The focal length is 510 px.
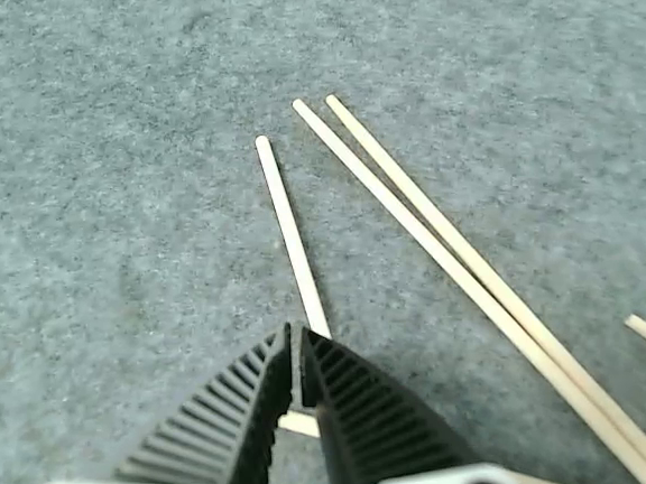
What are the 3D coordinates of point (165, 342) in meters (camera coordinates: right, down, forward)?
(-0.055, 0.035, 0.177)

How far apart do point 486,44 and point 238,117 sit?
116mm

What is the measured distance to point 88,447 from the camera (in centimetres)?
16.3

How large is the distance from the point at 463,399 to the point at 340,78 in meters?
0.144

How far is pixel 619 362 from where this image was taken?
16.3 centimetres

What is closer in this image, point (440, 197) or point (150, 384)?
point (150, 384)

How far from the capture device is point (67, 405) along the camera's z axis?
0.170 metres

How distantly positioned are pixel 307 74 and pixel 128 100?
0.081 metres

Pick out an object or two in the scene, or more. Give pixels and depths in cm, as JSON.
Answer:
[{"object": "chopstick", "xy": [292, 232], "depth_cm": 19.1}]

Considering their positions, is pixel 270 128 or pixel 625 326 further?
pixel 270 128

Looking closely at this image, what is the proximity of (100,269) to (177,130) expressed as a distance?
68mm

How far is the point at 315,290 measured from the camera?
0.179 metres

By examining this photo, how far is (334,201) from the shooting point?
0.199 m

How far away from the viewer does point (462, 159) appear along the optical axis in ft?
0.665

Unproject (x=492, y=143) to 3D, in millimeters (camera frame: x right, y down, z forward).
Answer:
(69, -40, 205)

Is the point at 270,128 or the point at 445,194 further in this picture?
the point at 270,128

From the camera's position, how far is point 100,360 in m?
0.176

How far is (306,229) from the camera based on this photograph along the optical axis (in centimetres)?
19.4
